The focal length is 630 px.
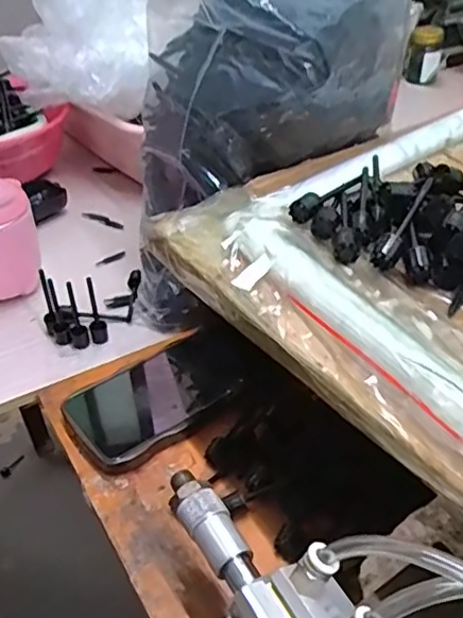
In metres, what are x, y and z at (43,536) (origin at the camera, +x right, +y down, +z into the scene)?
(-0.378, 0.457, 1.211)

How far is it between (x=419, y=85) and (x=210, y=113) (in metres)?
0.601

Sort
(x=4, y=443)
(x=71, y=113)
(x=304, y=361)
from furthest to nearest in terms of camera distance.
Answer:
(x=4, y=443) → (x=71, y=113) → (x=304, y=361)

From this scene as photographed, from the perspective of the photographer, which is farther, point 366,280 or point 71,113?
point 71,113

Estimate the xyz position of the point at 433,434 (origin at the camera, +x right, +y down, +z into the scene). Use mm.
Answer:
(84, 53, 261)

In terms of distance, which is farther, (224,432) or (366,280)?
(224,432)

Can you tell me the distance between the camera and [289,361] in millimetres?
327

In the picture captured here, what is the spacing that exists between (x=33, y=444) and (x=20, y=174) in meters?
0.758

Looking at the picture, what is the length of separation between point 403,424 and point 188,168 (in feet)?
0.918

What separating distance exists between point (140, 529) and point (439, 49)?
2.691 feet

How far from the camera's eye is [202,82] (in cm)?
44.9

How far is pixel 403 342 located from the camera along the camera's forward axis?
294 mm

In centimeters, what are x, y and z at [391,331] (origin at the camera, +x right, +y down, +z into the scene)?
(7.5, 1.1, 30.0)

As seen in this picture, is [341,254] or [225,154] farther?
[225,154]

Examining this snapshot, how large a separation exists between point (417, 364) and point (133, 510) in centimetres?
21.6

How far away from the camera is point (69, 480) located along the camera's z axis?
128.4cm

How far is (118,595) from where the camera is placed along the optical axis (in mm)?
1192

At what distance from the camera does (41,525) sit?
4.011 ft

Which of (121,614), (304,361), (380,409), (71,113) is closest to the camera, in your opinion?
(380,409)

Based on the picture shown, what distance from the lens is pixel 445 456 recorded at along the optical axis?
255 millimetres

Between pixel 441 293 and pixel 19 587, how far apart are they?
44.12 inches

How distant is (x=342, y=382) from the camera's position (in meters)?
0.296

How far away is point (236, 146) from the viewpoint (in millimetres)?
468
